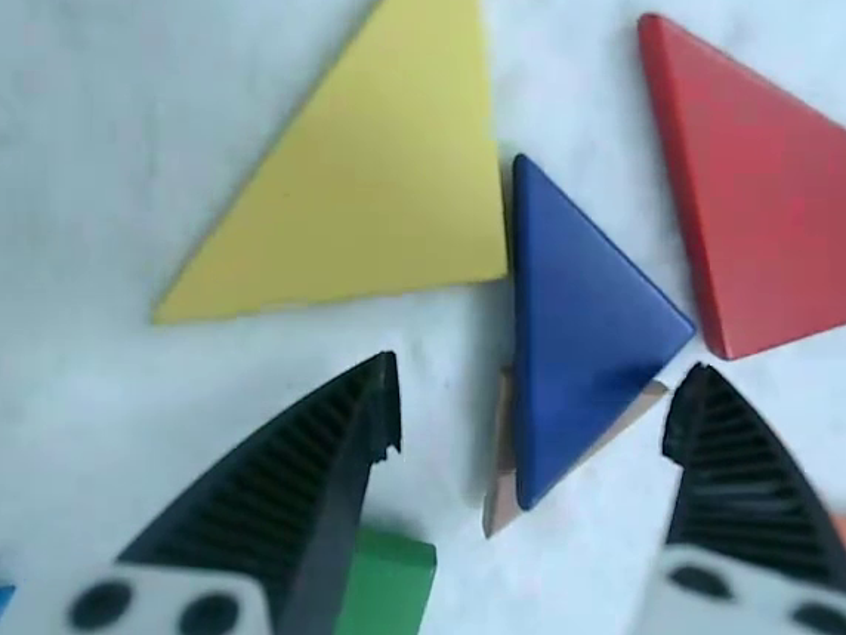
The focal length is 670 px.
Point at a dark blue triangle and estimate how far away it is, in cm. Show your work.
Pixel: (583, 321)
Edges: (514, 332), (694, 334)
Span in pixels = √((694 - 514)² + (334 - 332)²) = 180 px
Real span ≈ 3.4 cm
Depth = focal length · real span / span in pixels = 670 · 3.4 / 180 = 12.7 cm
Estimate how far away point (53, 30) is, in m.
0.12
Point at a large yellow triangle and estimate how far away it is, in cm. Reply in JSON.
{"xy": [374, 178], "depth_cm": 12.6}
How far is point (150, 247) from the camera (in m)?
0.13
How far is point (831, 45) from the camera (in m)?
0.13
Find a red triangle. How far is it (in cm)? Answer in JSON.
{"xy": [766, 237], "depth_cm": 12.9}
